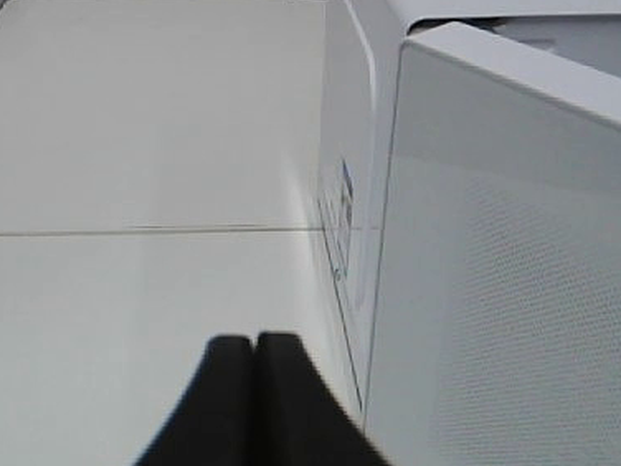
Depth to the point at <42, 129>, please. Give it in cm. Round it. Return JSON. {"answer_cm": 75}
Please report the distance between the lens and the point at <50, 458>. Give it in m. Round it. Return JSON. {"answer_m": 0.44}
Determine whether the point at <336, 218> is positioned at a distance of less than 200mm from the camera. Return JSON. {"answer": false}
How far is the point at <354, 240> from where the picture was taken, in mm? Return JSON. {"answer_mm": 460}
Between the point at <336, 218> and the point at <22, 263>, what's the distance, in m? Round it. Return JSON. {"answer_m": 0.23}
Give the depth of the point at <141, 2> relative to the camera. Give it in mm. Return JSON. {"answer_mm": 1040}
